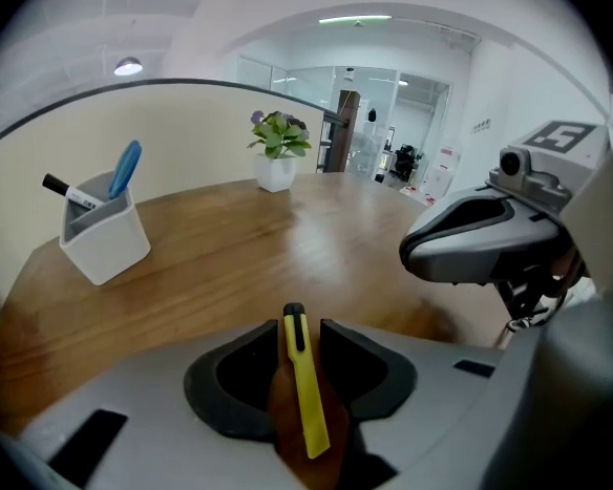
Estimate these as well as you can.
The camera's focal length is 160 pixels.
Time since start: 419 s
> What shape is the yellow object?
Long, thin and straight
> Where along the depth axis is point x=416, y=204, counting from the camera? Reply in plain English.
Estimated at 394 millimetres.
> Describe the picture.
A gripper holds a slim yellow tool above a wooden table with a pen holder and a potted plant, with another gripper at the right and an office behind.
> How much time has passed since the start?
419 s
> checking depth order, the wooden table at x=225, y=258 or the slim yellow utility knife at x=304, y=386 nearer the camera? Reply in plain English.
The slim yellow utility knife is closest.
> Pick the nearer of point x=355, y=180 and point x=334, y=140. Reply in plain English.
point x=355, y=180
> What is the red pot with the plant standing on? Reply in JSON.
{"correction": "The plant's pot is white, not red.", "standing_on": "wooden table"}
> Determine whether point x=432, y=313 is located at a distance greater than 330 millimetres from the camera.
No
